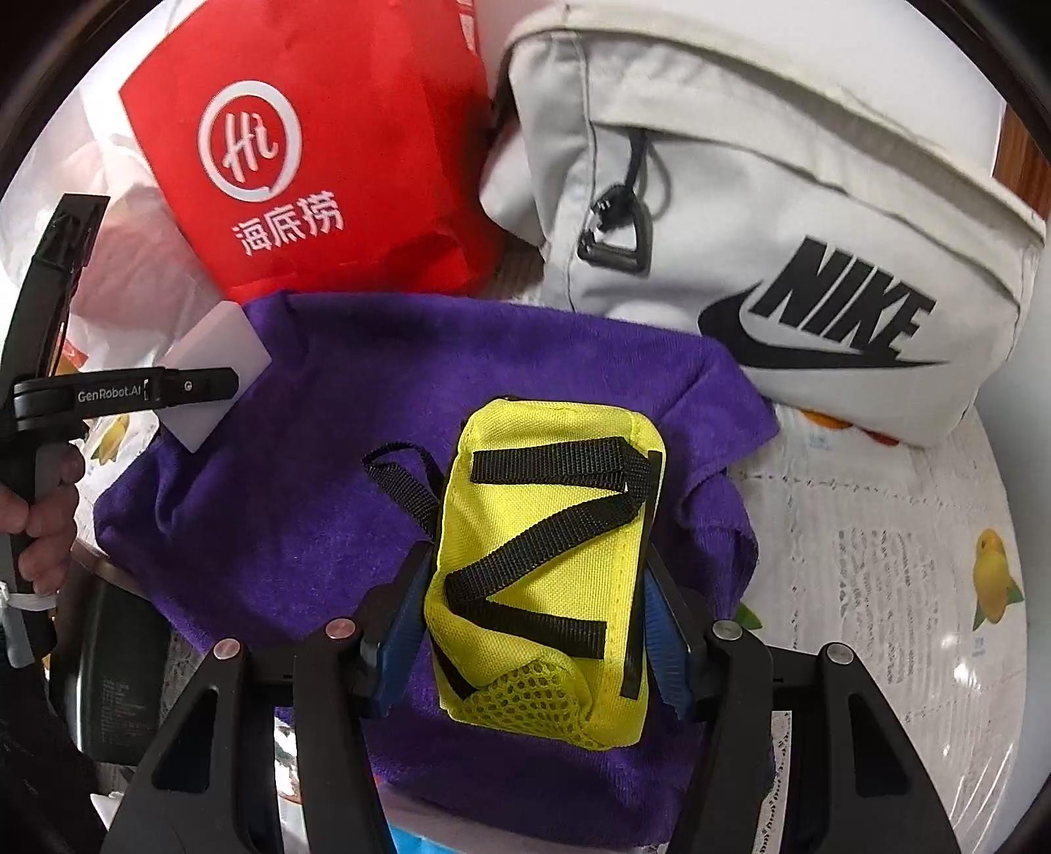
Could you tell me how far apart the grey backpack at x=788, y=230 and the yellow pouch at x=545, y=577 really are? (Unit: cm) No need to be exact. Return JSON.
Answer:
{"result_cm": 15}
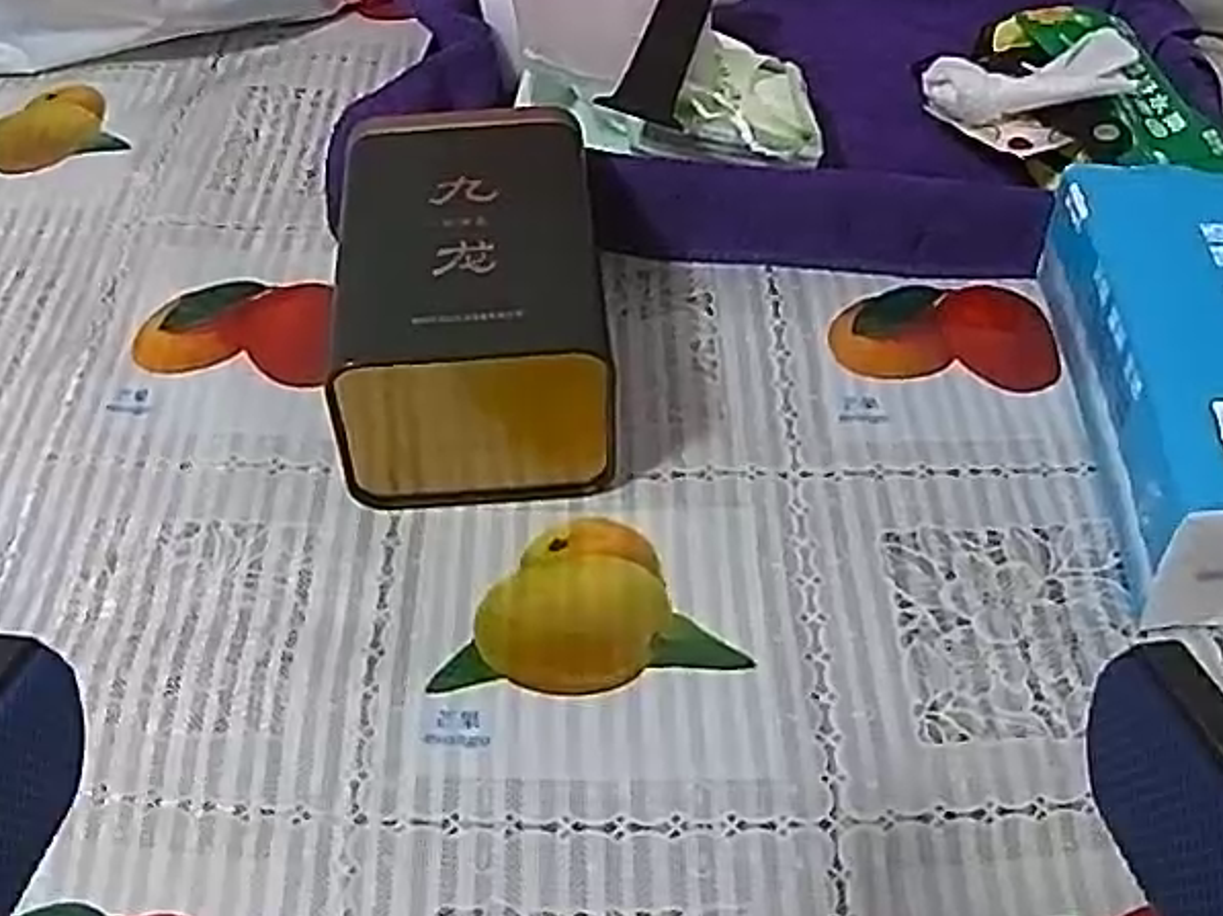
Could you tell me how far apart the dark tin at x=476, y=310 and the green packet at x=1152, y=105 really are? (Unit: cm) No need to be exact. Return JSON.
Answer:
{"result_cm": 30}
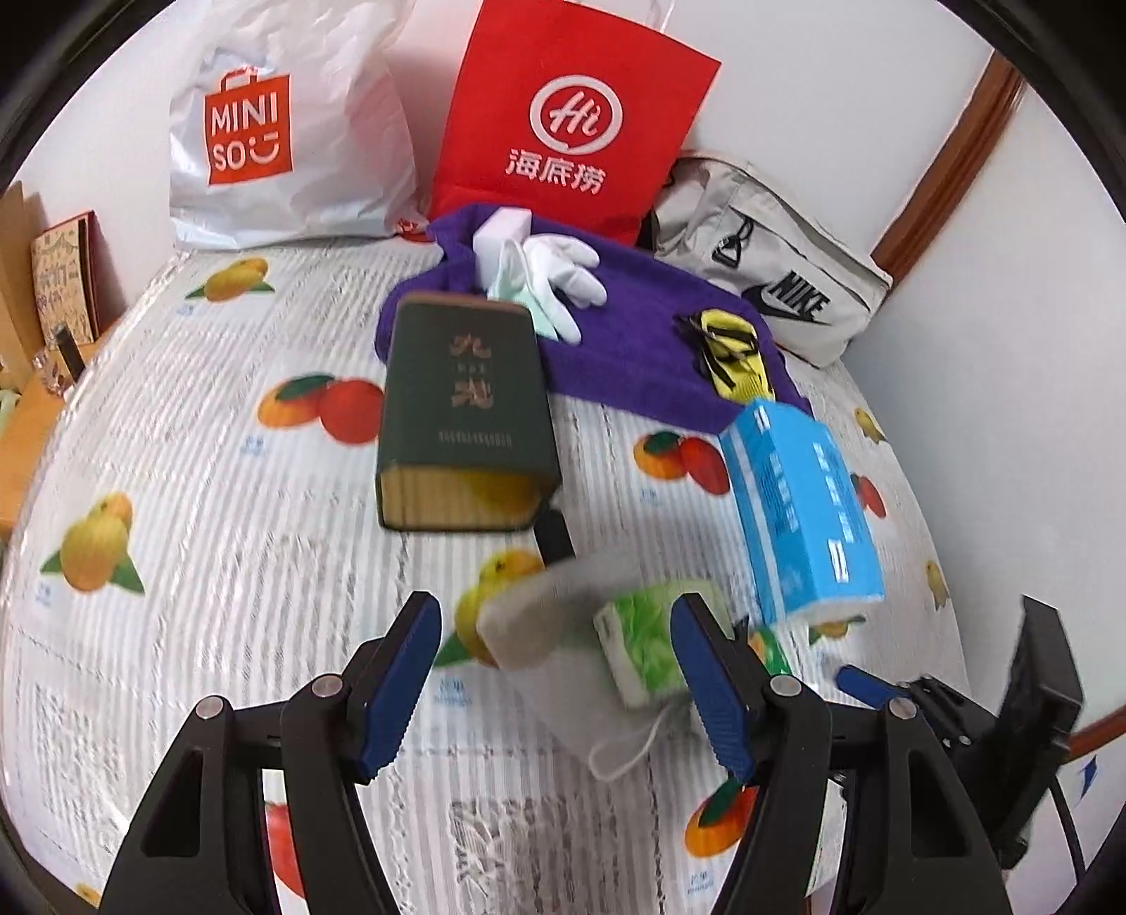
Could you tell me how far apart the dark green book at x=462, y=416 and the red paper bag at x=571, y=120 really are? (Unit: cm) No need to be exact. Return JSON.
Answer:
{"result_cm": 33}
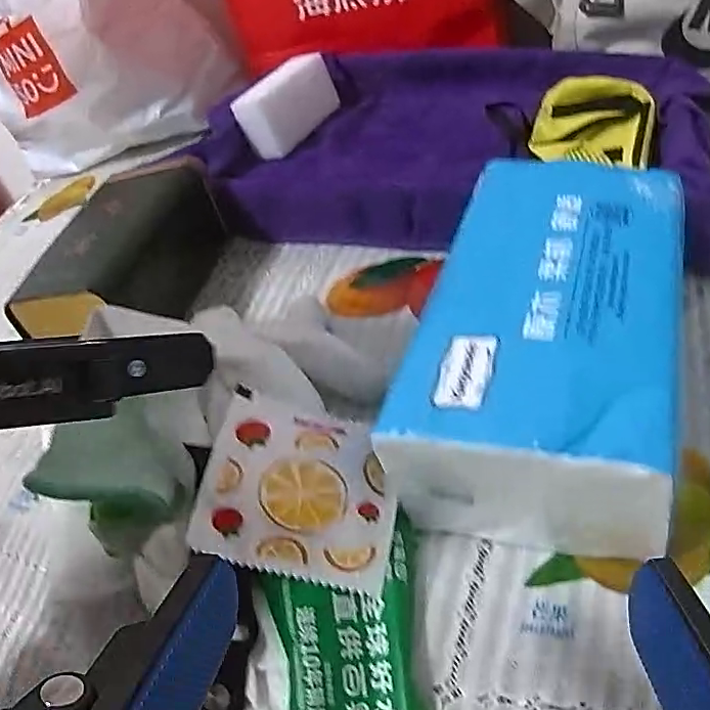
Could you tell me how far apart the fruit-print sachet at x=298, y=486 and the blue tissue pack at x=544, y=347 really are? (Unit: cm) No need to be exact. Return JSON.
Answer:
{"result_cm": 9}
